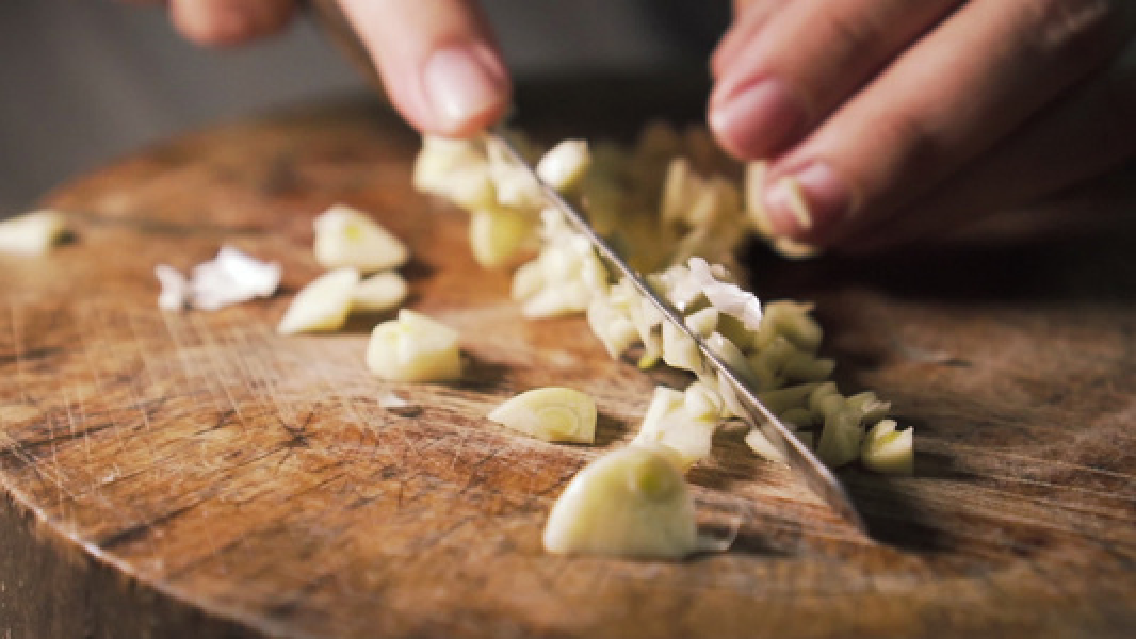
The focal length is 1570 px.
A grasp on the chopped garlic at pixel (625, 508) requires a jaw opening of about 0.020 metres.
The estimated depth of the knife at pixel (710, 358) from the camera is 0.252 metres.
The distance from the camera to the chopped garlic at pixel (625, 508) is 0.222 metres.
